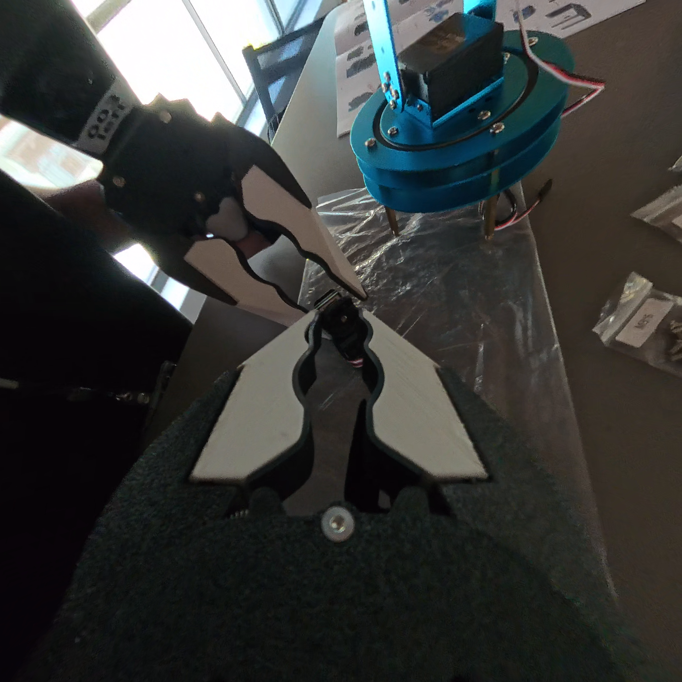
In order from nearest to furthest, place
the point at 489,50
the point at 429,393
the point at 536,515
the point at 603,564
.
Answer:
the point at 536,515, the point at 429,393, the point at 603,564, the point at 489,50

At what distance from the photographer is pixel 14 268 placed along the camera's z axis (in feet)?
0.608

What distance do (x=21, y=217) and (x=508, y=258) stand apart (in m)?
0.332

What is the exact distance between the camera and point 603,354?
148 millimetres

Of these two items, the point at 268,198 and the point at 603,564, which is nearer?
the point at 603,564

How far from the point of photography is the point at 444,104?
0.153 meters

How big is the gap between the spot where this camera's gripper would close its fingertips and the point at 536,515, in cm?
11.5

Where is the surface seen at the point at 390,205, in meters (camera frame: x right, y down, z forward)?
(0.033, -0.089, 0.188)

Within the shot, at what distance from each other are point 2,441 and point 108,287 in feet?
0.415

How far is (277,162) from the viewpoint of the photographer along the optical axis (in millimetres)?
168

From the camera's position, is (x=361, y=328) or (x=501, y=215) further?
(x=501, y=215)

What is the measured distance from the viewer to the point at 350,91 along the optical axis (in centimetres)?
37.3

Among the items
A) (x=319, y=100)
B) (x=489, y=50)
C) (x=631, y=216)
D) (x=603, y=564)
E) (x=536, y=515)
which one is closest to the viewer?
(x=536, y=515)

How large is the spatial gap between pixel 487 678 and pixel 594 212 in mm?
240

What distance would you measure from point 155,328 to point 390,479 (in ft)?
0.924

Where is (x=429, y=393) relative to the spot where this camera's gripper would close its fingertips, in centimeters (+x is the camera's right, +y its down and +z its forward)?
(2.7, 3.1, -6.7)

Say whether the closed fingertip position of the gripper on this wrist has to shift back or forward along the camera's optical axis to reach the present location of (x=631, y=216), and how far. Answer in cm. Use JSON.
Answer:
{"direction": "forward", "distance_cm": 2.1}

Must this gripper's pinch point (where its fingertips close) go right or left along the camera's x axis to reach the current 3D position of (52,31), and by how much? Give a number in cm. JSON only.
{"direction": "left", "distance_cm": 8.6}

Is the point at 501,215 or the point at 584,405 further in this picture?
the point at 501,215

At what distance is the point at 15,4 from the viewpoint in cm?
7.9

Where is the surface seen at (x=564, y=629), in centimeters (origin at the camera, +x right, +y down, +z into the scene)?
(3.1, 4.0, 4.0)

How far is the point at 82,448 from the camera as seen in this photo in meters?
0.210

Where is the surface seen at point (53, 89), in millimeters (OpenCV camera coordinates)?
(-101, -88, 100)

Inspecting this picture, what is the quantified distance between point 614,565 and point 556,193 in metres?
0.215

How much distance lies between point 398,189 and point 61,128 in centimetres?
15.7

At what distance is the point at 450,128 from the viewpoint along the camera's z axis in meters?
0.157

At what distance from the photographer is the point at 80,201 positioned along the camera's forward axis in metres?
0.235
